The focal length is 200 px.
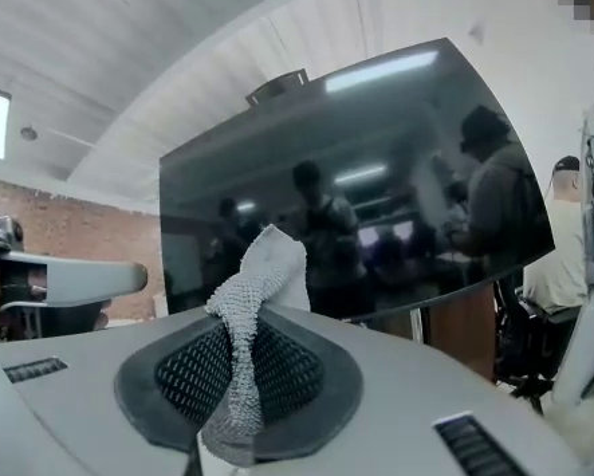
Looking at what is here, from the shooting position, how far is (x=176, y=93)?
1530 millimetres

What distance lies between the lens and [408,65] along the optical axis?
0.510 metres

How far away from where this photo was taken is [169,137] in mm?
2152

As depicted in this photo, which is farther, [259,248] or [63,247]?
[63,247]

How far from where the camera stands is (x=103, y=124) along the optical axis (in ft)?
4.810

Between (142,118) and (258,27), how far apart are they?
5.584 ft

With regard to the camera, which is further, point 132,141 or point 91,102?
point 132,141

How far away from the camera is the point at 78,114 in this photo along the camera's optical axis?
1.154 m

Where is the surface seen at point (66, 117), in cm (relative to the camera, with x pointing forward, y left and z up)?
(108.2, 260.0, 128.2)

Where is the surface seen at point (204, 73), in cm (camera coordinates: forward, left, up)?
(142.7, 84.9, 161.8)

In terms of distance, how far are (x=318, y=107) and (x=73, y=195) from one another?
404.8 centimetres

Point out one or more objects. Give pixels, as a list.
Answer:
- cloth (250, 307)

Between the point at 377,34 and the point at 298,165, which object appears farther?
the point at 377,34

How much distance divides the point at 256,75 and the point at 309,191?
1921 mm

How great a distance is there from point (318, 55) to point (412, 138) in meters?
1.897

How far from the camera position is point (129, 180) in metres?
2.734

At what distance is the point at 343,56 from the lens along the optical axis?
1.677 meters

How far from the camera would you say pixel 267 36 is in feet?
4.127
